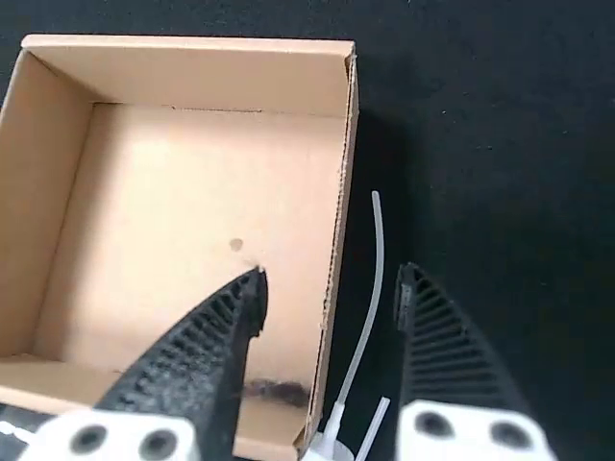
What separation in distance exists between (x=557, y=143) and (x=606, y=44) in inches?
2.09

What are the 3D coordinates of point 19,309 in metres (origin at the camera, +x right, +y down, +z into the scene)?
(-0.133, 0.040, 0.207)

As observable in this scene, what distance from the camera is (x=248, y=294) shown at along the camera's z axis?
0.118m

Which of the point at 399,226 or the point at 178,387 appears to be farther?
the point at 399,226

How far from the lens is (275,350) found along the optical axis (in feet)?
0.630

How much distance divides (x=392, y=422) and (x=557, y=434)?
6.2cm

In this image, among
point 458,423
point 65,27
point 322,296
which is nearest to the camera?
point 458,423

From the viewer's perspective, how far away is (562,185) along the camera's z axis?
0.609 ft

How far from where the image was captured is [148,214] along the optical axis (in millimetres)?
217

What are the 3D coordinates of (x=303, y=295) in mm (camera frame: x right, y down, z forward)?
(1, 32, 195)

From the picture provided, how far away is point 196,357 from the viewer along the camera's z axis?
0.097 meters

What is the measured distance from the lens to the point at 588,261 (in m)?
0.178

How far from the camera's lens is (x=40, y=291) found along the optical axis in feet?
0.709

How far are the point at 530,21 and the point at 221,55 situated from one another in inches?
5.64

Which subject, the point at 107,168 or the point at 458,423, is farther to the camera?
the point at 107,168

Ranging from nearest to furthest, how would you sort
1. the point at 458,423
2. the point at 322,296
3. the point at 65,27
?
the point at 458,423, the point at 322,296, the point at 65,27

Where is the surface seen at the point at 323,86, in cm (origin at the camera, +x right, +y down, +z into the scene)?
(0.9, -5.8, 18.4)

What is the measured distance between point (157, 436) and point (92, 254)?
0.162 meters

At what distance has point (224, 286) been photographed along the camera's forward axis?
0.122m

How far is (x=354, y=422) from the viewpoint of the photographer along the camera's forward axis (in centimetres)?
18.1

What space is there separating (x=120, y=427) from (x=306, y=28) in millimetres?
200

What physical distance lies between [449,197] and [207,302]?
123 mm

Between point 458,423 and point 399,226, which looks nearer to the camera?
point 458,423
